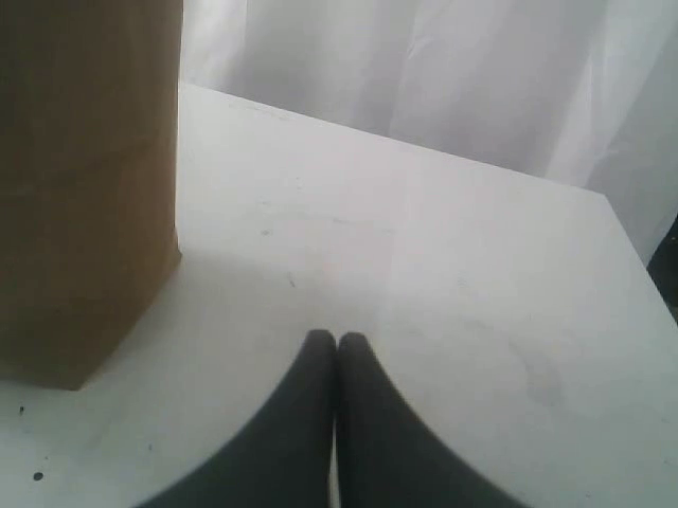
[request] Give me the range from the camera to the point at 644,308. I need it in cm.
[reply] It's 46.4 cm away.
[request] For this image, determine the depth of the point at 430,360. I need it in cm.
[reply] 36.5 cm.
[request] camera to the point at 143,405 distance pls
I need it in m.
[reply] I'd estimate 0.296 m.
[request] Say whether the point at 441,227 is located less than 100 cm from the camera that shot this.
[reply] yes
